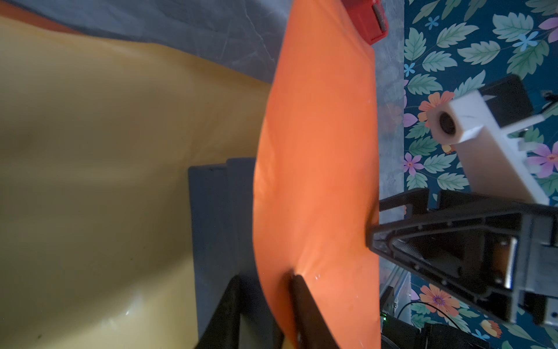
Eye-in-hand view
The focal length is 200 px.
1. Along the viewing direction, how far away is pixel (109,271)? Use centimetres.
10.1 centimetres
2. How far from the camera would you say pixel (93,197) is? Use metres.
0.095 metres
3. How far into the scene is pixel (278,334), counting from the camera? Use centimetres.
7.1 centimetres
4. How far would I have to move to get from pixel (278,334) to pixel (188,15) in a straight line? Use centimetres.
16.7 centimetres
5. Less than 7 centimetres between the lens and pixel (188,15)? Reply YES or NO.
NO
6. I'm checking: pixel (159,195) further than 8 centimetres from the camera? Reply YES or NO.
YES
